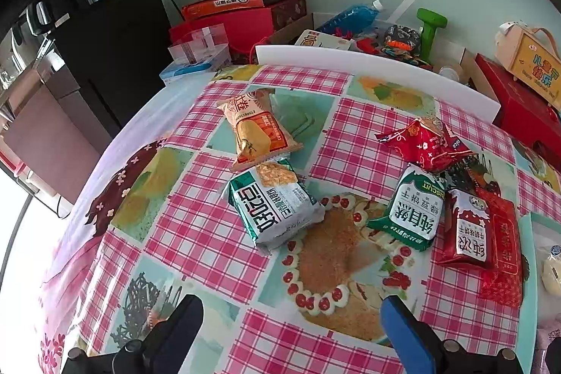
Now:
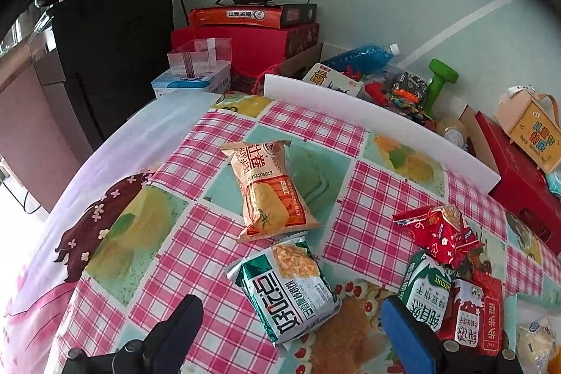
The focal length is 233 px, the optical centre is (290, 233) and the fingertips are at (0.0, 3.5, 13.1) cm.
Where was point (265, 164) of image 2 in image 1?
[248, 106]
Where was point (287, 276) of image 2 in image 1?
[268, 185]
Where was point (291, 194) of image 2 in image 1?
[272, 124]
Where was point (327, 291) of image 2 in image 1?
[303, 194]
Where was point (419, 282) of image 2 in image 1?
[404, 186]
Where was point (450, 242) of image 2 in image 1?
[430, 144]
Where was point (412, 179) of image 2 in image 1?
[398, 107]
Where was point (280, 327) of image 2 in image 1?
[260, 227]
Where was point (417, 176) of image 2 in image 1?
[404, 105]
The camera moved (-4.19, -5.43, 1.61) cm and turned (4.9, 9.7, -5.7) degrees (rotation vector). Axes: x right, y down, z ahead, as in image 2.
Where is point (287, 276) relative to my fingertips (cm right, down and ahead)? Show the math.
Match in image 1: (268, 185)
Lens distortion: small
With the camera's turn undone = (268, 185) rotated by (-4.9, -9.7, 5.7) degrees = (232, 200)
Shift in y = 200 − 276 = -76 px
Pixels from centre = 200 − 233 = -33 px
Depth = (focal length × move down − pixels from centre × move ahead) ÷ shift = (233 × (-5.43) − (-33) × 1.61) ÷ (-76) = (-1265.19 − (-53.13)) ÷ (-76) = -1212.06 ÷ (-76) = 15.9 cm
Right of the camera = (x − centre x) × depth ÷ focal length = (287 − 290) × 15.9 ÷ 233 = -0.2 cm
Down from the camera = (y − centre y) × depth ÷ focal length = (276 − 233) × 15.9 ÷ 233 = 2.9 cm
From the fingertips = (right, down, depth) − fingertips = (-0.2, 2.9, 15.9) − (0.0, 3.5, 13.1) = (-0.2, -0.6, 2.8) cm
Between the fingers? no
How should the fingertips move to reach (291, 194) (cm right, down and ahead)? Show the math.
Match in image 1: (272, 124)
Lens distortion: too large to triangulate
Depth by eye ≈ 18.3 cm
Right of the camera = (x − centre x) × depth ÷ focal length = (291 − 290) × 18.3 ÷ 233 = 0.1 cm
Down from the camera = (y − centre y) × depth ÷ focal length = (194 − 233) × 18.3 ÷ 233 = -3.1 cm
From the fingertips = (right, down, depth) − fingertips = (0.1, -3.1, 18.3) − (0.0, 3.5, 13.1) = (0.1, -6.6, 5.2) cm
Between the fingers? no
